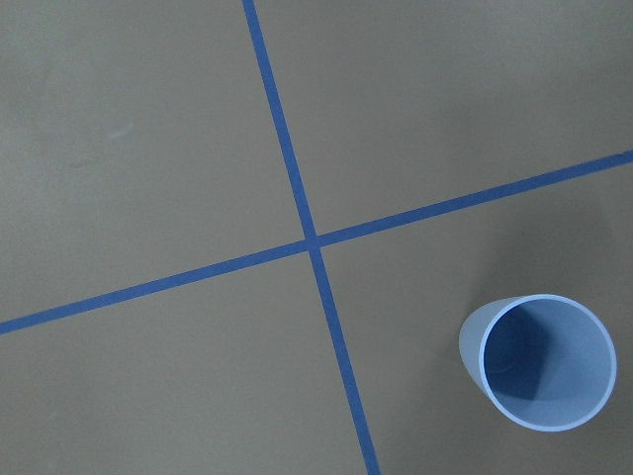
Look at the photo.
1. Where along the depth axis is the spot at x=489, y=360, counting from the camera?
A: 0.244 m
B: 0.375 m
B
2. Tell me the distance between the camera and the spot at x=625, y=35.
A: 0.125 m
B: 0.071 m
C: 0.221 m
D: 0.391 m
D
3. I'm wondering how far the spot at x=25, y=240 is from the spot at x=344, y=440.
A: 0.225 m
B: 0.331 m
B
